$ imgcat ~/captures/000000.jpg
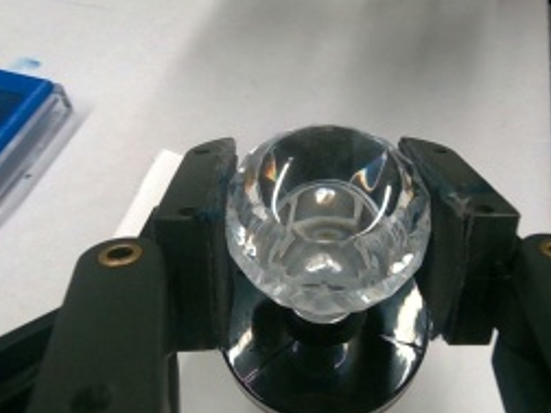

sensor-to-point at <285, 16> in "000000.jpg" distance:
0.234 metres.
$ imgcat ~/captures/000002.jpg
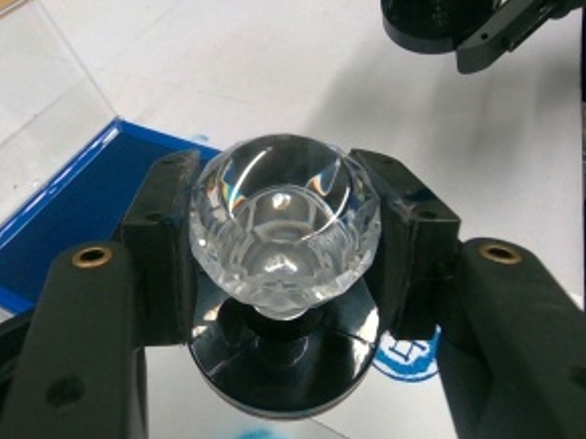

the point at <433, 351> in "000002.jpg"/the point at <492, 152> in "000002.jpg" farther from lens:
The point at <492, 152> in "000002.jpg".
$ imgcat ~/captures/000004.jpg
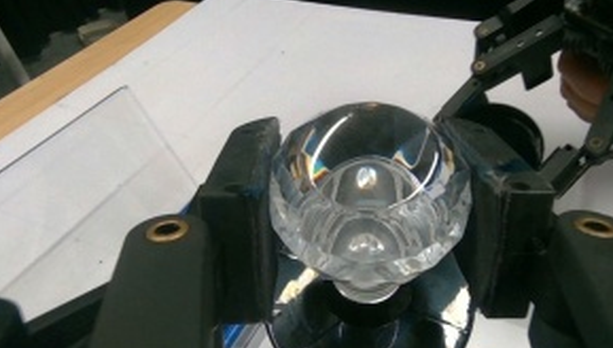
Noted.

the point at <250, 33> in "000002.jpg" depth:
0.376 metres.
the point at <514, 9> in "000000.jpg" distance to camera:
0.235 metres.
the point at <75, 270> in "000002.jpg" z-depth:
0.070 metres.
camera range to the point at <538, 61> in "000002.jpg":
0.352 metres.
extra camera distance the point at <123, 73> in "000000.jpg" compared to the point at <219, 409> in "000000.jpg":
0.078 metres.
